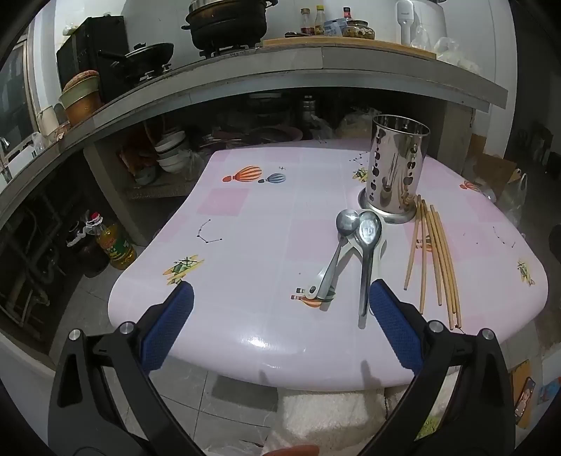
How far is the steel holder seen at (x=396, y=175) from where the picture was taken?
29.7 centimeters or so.

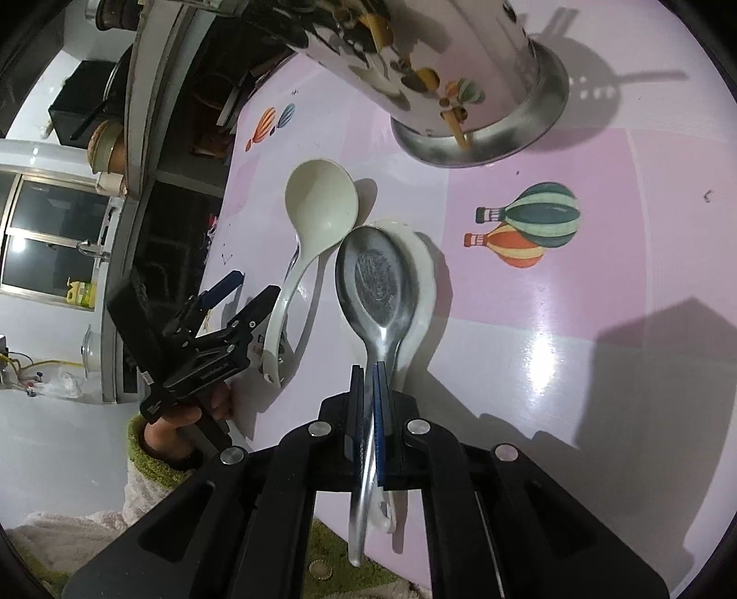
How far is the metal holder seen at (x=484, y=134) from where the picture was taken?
10.9 centimeters or so.

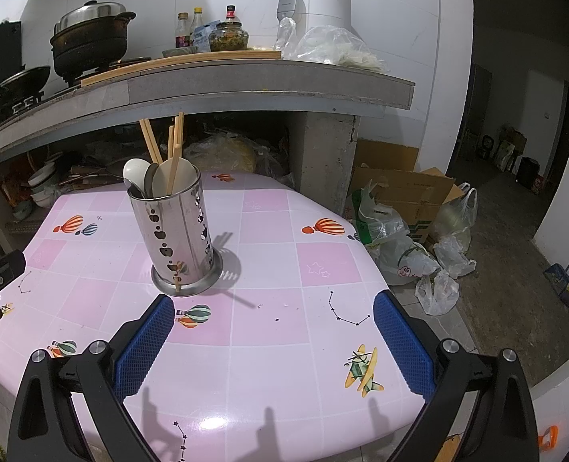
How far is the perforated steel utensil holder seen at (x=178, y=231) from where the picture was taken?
27.7 centimeters or so.

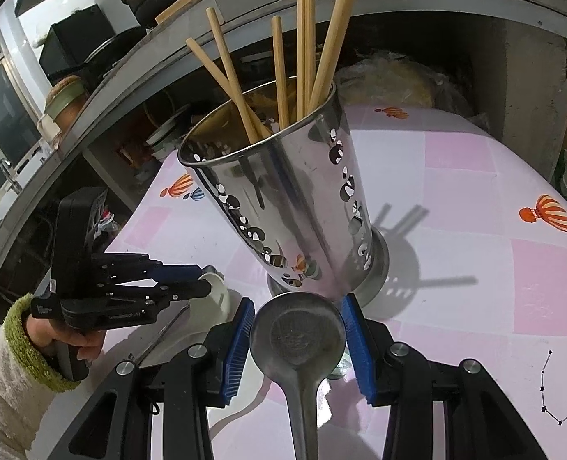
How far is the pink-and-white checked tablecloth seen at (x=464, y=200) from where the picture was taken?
21.9 centimeters or so.

